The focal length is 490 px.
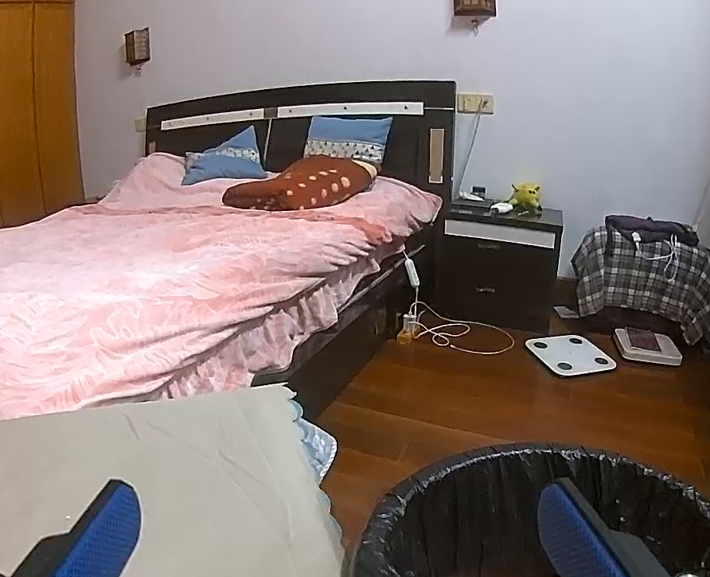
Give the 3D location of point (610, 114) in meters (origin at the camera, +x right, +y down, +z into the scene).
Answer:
(1.153, -0.827, 1.922)

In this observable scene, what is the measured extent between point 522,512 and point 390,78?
7.406 feet

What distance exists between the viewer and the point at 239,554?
34.6 cm

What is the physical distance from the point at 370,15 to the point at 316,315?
5.686ft

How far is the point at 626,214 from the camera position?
200.7cm

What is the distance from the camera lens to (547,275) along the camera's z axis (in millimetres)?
1887

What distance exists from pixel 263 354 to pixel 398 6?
1.935m

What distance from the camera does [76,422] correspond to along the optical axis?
0.516 m

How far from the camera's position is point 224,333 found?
0.979 m

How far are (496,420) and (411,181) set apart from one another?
1.296 metres

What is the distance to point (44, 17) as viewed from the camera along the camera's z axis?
8.985 feet

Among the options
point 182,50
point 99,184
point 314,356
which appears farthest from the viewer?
point 99,184

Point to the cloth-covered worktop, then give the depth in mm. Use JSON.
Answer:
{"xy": [217, 573], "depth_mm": 326}

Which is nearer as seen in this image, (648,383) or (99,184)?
(648,383)

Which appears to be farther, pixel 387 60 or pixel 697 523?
pixel 387 60

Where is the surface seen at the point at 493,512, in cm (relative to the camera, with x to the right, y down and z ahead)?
(13.8, 21.5, 42.8)

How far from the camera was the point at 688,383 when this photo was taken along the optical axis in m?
1.537

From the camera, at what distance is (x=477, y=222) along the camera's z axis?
1.939 m
